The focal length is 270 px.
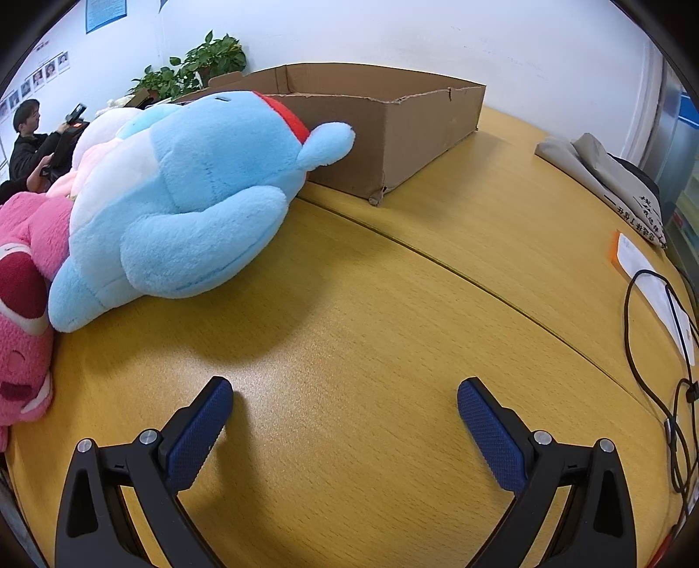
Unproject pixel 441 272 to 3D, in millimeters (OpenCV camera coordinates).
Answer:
(57, -17, 154)

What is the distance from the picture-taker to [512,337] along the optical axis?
127 mm

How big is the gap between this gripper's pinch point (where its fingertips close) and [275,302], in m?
0.055

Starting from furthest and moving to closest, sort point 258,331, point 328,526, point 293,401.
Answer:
point 258,331 > point 293,401 > point 328,526

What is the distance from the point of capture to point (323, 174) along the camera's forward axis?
202mm

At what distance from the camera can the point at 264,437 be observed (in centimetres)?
9.9

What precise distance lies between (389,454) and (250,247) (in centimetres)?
10.5

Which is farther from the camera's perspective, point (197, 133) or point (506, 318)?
point (506, 318)

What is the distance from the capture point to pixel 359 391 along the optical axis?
0.113 meters

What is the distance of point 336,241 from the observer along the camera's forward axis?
0.169 m

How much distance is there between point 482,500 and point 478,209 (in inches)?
8.26

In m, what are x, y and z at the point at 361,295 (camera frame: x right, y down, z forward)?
(0.008, -0.003, 0.144)

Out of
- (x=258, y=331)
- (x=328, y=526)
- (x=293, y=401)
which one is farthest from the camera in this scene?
(x=258, y=331)

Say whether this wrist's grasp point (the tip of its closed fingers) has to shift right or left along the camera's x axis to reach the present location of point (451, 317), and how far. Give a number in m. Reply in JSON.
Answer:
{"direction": "right", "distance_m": 0.054}

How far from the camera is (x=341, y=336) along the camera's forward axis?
129mm

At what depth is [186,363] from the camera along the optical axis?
0.385ft

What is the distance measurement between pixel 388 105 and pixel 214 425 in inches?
7.32

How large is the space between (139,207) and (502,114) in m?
0.870

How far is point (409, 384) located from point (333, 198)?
151 millimetres

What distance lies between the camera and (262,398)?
10.9 cm

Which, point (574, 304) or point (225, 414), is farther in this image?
point (574, 304)

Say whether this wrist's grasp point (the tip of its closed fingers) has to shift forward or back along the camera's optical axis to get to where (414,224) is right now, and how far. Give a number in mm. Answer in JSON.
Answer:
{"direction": "forward", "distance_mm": 52}

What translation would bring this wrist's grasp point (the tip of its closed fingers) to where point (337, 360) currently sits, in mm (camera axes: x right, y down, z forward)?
(-5, -9, -8)

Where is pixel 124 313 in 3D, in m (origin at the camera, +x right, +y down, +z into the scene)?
(-0.150, 0.008, 0.134)

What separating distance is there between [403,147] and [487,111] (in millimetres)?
636

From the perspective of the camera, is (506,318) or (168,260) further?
(506,318)

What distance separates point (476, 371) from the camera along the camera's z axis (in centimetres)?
11.7
